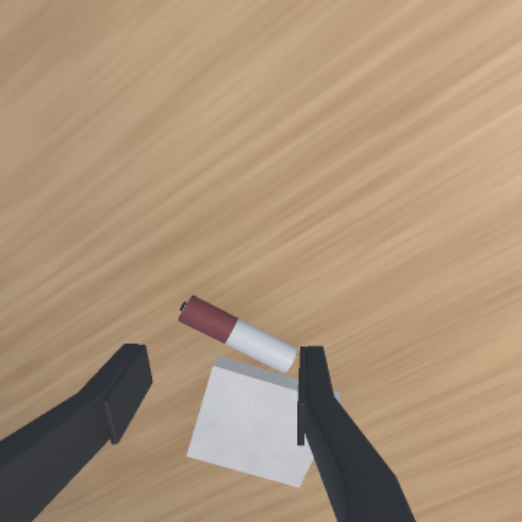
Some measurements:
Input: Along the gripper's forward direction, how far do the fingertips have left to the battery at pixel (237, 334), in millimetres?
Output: Around 23 mm to go.
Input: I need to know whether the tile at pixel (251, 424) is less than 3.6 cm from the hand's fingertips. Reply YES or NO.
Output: NO
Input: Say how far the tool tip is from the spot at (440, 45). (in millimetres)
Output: Estimated at 110 mm.
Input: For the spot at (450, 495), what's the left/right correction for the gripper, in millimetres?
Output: Just about 90 mm to the right.
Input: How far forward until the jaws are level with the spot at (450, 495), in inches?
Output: Around 1.1 in forward.
